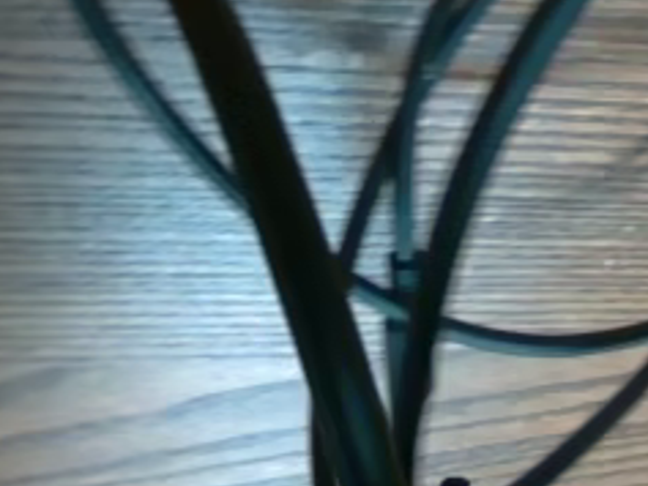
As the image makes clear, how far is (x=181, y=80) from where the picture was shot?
6.52 inches

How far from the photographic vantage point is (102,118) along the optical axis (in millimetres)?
170

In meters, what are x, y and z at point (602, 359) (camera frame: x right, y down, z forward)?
(0.072, 0.030, 0.223)

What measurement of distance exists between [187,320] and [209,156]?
48 mm

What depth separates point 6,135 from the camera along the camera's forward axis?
171mm

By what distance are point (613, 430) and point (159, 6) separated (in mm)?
166

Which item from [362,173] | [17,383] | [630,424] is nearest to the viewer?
[362,173]

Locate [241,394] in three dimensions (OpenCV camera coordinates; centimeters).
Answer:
(-1.9, 3.7, 22.1)

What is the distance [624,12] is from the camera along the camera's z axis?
161mm

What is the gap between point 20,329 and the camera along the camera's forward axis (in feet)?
0.663

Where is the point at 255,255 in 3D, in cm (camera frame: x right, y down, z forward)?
(-1.4, 0.3, 19.4)

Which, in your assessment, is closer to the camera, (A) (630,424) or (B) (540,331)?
(B) (540,331)

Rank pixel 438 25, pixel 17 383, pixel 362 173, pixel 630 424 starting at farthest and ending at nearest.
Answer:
pixel 630 424
pixel 17 383
pixel 362 173
pixel 438 25

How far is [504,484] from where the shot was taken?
25.4 centimetres

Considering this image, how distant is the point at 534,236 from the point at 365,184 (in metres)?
0.043

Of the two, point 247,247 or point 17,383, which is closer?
point 247,247

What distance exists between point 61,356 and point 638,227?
133 millimetres

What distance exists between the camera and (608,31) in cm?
16.3

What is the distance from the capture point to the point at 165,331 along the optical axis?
20.5cm

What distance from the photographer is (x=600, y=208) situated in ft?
0.627

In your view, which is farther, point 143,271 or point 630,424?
point 630,424

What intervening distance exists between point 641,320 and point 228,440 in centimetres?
10.9
